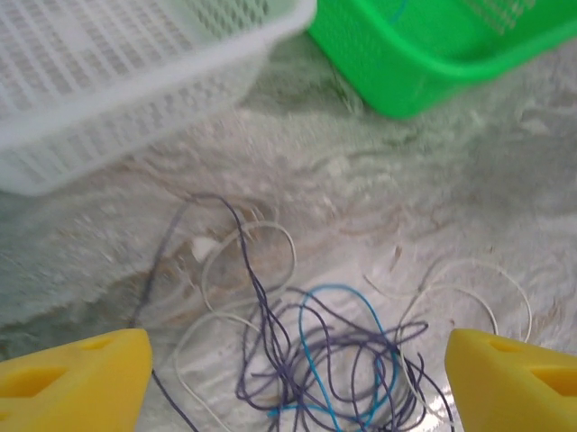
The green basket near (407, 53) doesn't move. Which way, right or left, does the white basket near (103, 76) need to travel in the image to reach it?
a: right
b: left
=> a
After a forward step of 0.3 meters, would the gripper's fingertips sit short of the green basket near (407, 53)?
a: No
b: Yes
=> a
